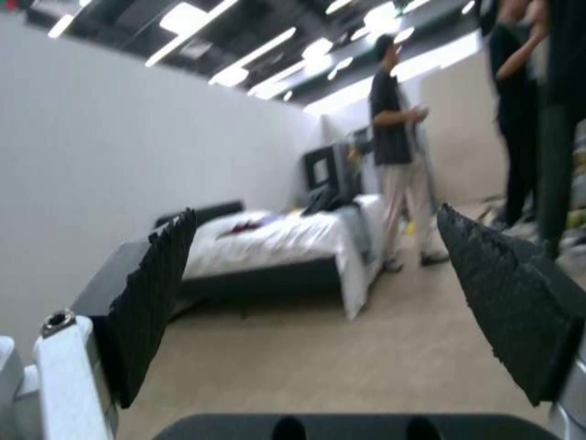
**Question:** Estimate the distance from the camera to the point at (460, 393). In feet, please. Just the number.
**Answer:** 3.7

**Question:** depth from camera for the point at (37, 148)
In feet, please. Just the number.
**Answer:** 7.3

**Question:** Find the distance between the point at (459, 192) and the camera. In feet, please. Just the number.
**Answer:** 16.4

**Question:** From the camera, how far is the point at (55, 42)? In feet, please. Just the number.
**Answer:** 7.9

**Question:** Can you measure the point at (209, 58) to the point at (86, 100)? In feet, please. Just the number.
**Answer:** 15.1

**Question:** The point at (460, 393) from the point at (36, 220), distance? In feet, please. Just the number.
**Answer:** 9.1

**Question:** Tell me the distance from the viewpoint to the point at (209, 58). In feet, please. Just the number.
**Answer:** 22.0

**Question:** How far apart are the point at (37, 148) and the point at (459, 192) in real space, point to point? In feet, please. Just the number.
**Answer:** 18.1

